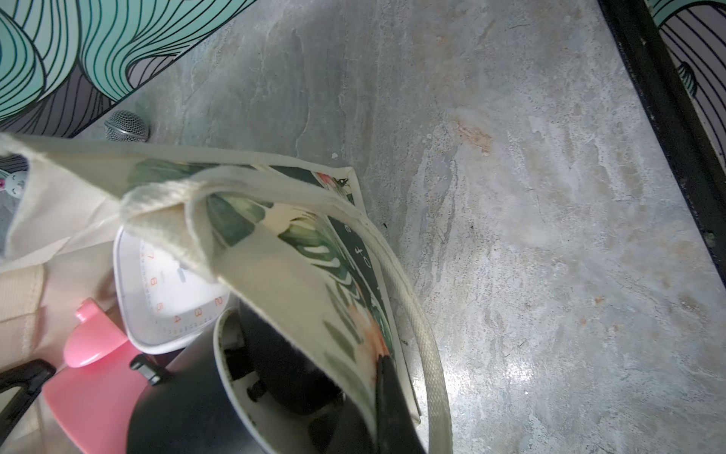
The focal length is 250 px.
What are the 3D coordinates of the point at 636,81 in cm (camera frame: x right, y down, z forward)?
(26.7, -13.3, 25.4)

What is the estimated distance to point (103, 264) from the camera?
0.593ft

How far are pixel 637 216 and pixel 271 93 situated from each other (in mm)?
452

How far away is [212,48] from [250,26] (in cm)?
7.2

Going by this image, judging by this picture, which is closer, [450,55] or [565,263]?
[565,263]

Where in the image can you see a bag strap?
(428, 353)

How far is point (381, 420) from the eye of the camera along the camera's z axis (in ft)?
0.215

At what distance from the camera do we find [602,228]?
0.258 metres

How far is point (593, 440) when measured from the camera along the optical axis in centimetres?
25.8

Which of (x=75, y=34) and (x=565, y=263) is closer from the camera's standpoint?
(x=565, y=263)

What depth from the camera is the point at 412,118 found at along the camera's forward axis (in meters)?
0.310

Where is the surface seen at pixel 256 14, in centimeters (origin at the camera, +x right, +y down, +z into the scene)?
(-16.7, -28.8, 37.5)

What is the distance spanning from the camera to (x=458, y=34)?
29.9 centimetres

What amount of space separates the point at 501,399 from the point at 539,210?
0.647 feet

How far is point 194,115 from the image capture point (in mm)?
399

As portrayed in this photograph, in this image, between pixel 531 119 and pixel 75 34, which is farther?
pixel 75 34

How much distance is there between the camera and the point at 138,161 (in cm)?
8.8

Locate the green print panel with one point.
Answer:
(299,283)

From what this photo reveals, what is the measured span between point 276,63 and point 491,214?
0.347 m
